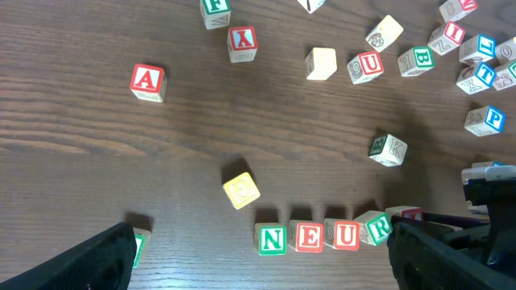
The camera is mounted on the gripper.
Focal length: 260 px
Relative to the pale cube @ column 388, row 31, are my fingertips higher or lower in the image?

The fingertips are lower in the image.

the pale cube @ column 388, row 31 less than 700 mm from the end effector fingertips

Yes

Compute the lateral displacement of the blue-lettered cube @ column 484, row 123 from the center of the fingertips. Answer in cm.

The lateral move that lines the hand up with the blue-lettered cube @ column 484, row 123 is 31.0 cm to the right.

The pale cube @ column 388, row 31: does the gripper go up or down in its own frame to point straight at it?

To aim directly at the pale cube @ column 388, row 31, the end effector must shift, in its own frame, up.

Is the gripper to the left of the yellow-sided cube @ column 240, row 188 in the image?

No

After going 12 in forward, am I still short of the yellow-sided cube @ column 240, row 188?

No

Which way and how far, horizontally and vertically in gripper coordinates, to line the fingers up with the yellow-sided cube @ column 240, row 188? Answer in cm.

Aligning the claw with the yellow-sided cube @ column 240, row 188 in gripper coordinates takes 2.0 cm to the left and 9.2 cm down.

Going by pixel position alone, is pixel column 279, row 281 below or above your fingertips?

Pixel column 279, row 281 appears below the fingertips in the image.

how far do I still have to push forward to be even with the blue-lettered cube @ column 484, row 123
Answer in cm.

The gripper's remaining advance to be level with the blue-lettered cube @ column 484, row 123 is 26.4 cm.

